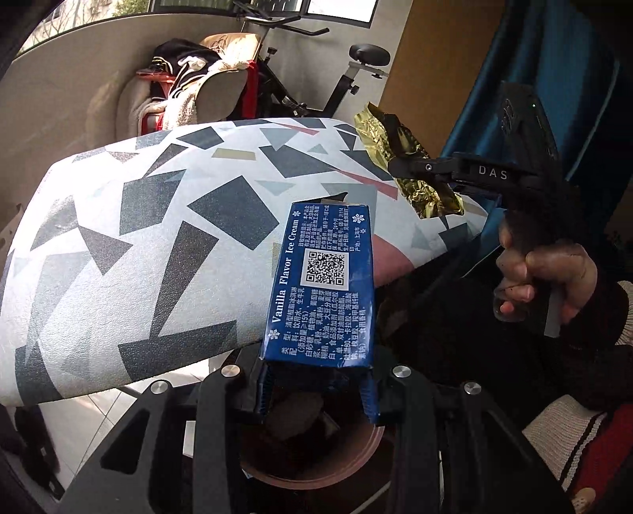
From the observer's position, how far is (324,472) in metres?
0.251

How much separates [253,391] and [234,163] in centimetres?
41.0

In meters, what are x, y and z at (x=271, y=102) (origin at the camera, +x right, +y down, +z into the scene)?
(-0.245, -0.918, 1.158)

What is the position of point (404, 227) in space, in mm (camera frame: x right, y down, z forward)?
(139, -56, 358)

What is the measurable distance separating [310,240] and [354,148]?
52.9 cm

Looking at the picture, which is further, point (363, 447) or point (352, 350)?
point (363, 447)

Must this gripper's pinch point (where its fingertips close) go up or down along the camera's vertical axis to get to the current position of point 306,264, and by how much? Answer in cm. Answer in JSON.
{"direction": "up", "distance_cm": 3.4}

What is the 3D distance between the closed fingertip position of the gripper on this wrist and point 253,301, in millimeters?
111

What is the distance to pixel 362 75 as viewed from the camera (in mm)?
1015

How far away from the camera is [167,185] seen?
31.8cm

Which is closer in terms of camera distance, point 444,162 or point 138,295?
point 444,162

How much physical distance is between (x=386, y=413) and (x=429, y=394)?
0.015m

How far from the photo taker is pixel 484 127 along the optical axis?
520 millimetres

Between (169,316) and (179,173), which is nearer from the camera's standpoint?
(169,316)

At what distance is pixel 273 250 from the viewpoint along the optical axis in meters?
0.273

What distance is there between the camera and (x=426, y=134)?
2.363 feet

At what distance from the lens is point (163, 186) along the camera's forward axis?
317 mm

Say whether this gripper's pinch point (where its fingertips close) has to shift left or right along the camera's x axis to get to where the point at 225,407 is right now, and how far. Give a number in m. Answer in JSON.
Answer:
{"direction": "left", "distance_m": 0.026}

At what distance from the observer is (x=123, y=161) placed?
0.349 metres

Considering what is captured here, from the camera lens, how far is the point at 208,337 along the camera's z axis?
194mm

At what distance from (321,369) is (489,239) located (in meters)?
0.476

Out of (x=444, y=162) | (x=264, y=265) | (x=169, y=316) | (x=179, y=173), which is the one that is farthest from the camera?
(x=179, y=173)

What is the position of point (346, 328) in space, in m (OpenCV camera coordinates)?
(0.011, 0.023, 0.082)

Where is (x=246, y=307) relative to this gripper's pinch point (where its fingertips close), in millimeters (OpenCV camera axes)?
(-64, 7, 90)

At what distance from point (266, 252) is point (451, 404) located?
0.237m

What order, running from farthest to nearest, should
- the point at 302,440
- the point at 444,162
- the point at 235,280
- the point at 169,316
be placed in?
1. the point at 302,440
2. the point at 235,280
3. the point at 169,316
4. the point at 444,162

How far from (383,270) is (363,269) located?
0.205 meters
